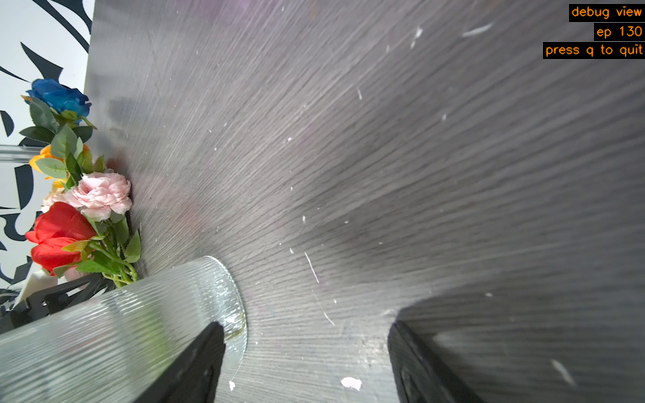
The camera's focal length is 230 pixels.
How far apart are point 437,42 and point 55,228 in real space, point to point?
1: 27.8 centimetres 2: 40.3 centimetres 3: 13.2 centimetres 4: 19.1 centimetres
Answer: 2
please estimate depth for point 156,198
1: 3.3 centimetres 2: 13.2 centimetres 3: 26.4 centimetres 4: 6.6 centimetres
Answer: 3
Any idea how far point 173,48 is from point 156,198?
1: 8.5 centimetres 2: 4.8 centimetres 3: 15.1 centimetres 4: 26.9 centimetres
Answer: 3
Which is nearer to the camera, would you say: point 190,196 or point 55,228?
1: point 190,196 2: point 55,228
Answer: 1
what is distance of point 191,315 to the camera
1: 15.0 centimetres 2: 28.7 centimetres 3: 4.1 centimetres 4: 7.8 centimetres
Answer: 1
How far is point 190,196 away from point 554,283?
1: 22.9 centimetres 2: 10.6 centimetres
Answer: 1
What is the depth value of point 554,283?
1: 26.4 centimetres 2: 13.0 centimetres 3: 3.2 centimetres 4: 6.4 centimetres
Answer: 4
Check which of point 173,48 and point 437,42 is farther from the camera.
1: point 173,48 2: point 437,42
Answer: 1
